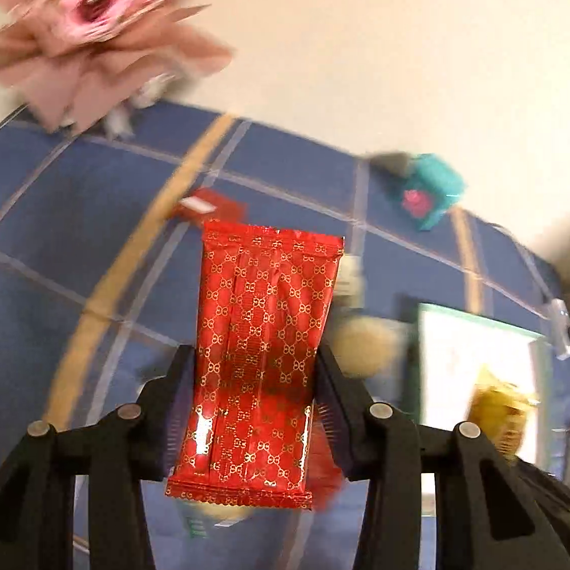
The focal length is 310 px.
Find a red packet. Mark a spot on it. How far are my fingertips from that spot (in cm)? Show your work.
Where the fingertips would meet: pixel (250, 353), depth: about 13.1 cm
Red packet: pixel (267, 280), depth: about 10.9 cm
Ahead = object depth - fingertip depth = 10.9 - 13.1 = -2.2 cm
Right of the fingertips: about 0.6 cm
Down from the fingertips: about -3.2 cm
Straight-line distance = sqrt(ahead^2 + right^2 + down^2) = sqrt((-2.2)^2 + 0.6^2 + (-3.2)^2) = 3.9 cm
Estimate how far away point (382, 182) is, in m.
0.471
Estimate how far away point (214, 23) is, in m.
0.352
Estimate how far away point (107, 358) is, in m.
0.260
